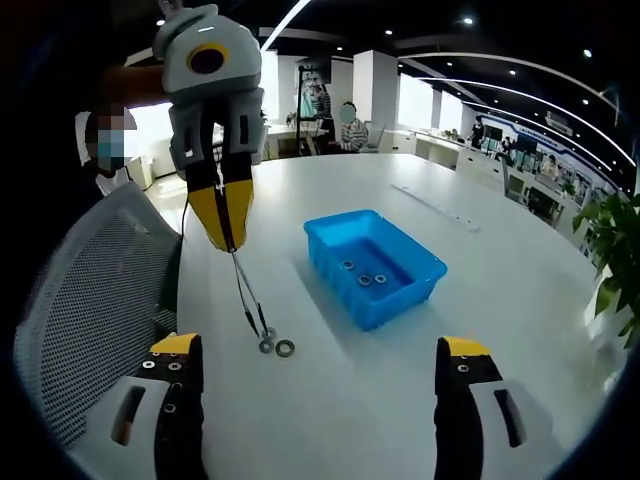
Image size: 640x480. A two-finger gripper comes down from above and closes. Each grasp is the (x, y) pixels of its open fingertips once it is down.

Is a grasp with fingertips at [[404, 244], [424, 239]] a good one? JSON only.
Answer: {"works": false, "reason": "misses"}

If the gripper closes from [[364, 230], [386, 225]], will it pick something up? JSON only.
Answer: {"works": false, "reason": "off_balance"}

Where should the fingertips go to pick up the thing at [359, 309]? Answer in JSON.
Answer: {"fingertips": [[306, 269], [345, 264]]}

